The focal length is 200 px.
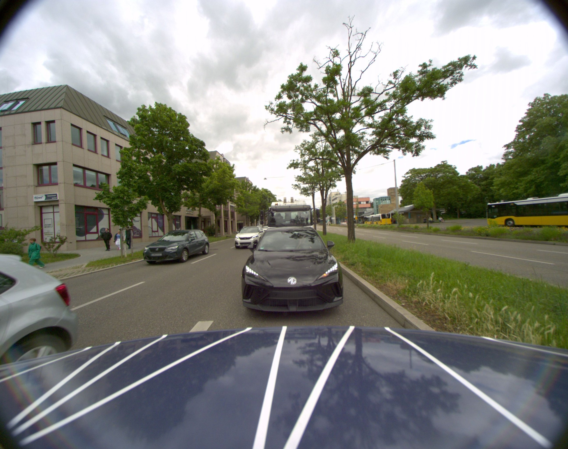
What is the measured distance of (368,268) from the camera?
583 centimetres

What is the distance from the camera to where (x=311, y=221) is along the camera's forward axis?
938 cm

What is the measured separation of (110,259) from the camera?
11535 millimetres

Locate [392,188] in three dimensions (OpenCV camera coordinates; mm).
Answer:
(34869, -12540, 65033)

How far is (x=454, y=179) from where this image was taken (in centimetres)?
3708

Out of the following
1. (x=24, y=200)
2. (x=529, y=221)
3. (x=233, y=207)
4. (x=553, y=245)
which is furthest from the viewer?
(x=233, y=207)

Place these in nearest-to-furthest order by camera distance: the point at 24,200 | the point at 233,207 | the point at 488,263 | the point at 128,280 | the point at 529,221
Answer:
the point at 128,280 → the point at 488,263 → the point at 24,200 → the point at 529,221 → the point at 233,207

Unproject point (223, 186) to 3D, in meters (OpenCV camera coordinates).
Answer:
(-6.88, -4.55, 22.40)

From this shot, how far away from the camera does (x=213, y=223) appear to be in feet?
111

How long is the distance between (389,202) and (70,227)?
235ft

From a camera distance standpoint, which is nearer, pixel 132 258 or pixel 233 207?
pixel 132 258

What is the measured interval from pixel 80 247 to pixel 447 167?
2176 inches

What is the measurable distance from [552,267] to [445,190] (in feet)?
133

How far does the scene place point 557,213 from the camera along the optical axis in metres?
17.9

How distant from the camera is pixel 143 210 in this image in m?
12.0

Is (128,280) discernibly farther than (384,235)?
No

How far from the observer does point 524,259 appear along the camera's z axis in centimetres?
787

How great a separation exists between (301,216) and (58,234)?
19.7 m

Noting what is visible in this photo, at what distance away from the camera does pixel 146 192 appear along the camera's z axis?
1561 cm

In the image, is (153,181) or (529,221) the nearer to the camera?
(153,181)

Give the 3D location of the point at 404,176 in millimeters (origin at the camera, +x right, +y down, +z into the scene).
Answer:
(27273, -11551, 45563)

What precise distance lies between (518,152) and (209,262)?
3687cm

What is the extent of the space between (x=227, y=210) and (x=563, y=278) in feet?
131
